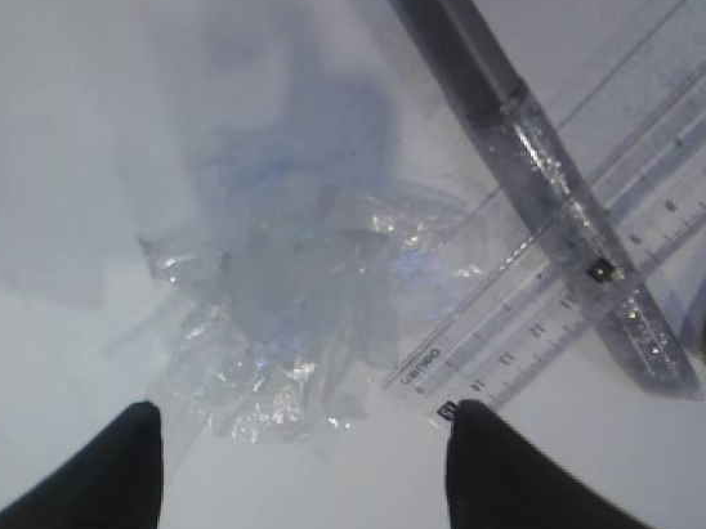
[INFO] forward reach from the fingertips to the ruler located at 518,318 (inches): 2.1
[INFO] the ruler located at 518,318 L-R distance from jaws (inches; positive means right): +2.2
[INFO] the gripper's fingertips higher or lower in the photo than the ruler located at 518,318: lower
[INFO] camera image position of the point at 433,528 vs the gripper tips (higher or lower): lower
